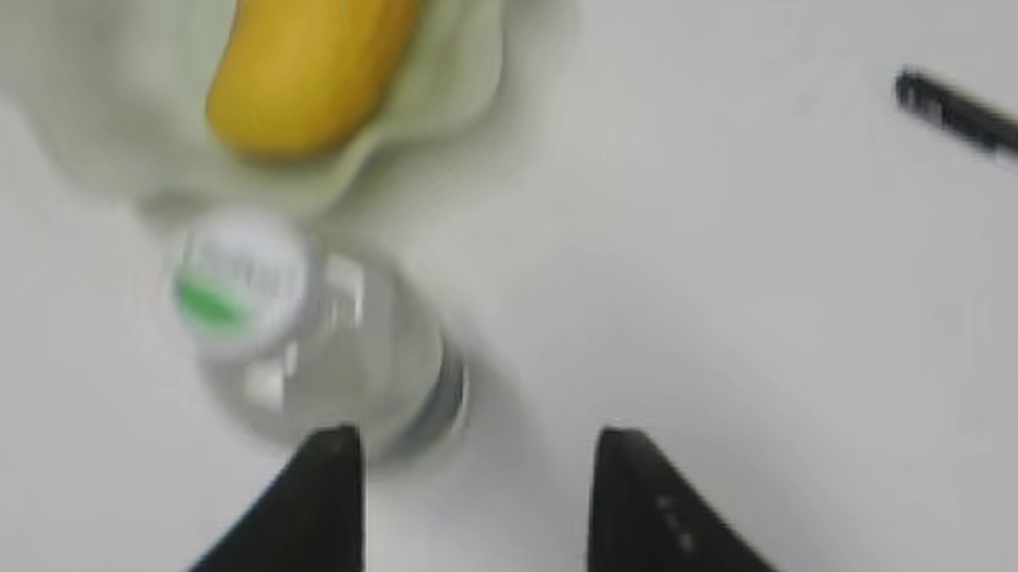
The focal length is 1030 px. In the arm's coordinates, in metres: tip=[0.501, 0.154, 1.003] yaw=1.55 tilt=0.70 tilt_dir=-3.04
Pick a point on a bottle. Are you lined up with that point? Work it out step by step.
Bottle: at (314, 337)
Spot straight below the gripper: (536, 565)
Offset right in the image ~ -0.043 m
Offset up in the image ~ 0.044 m
Image right, in the arm's axes = (cos(yaw), sin(yaw)) = (cos(1.55), sin(1.55)) = (0.021, 1.000)
Image up, in the arm's axes = (-sin(yaw), cos(yaw)) = (-1.000, 0.021)
Move = offset right * image right + offset up * image up = -0.043 * (0.021, 1.000) + 0.044 * (-1.000, 0.021) = (-0.045, -0.042) m
Target = tip + move = (0.501, 0.154) + (-0.045, -0.042) = (0.456, 0.112) m
Length of the move = sqrt((-0.045)**2 + (-0.042)**2) = 0.062 m
Lined up (within 0.02 m)? 0.062 >= 0.02, so no
